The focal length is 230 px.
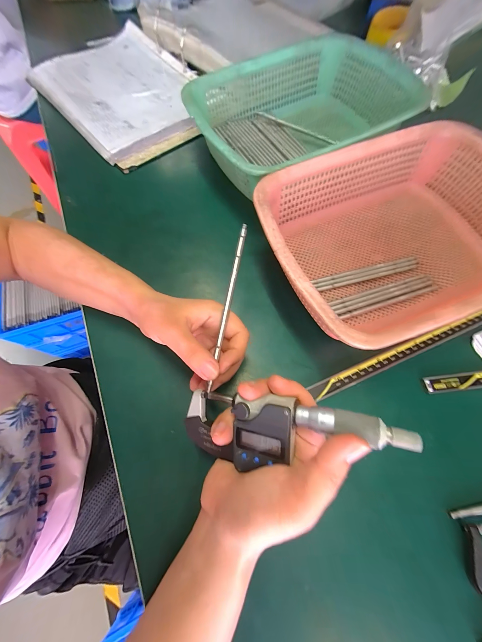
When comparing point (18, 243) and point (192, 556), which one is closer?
point (192, 556)

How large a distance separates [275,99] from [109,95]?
0.280m

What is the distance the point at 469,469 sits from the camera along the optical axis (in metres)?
0.208

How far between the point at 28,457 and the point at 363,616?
31.0 cm

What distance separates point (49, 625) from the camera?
59.6cm

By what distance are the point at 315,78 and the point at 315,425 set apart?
0.545 m

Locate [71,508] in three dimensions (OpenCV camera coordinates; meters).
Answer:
(-0.195, 0.217, 0.258)

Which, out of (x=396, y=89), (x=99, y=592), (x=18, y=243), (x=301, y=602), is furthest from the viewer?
(x=99, y=592)

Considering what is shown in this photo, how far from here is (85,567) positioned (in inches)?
11.89

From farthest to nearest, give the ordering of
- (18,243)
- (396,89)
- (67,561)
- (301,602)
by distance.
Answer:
(396,89) → (67,561) → (18,243) → (301,602)

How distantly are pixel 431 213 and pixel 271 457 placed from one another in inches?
14.95

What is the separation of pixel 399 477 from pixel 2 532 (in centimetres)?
32.8

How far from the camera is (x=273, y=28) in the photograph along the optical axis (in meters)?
0.531

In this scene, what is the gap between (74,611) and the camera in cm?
62.8

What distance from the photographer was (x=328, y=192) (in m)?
0.303

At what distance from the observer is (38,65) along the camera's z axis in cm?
42.1

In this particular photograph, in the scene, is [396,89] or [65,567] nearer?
[65,567]

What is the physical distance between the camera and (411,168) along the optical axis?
0.314 m

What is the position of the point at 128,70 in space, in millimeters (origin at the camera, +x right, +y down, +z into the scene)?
(-202, -450, 425)

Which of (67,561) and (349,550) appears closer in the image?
(349,550)

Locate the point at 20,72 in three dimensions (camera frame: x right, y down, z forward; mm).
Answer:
(-611, -689, 657)

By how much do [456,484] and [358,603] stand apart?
0.132 metres

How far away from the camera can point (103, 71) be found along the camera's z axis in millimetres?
427
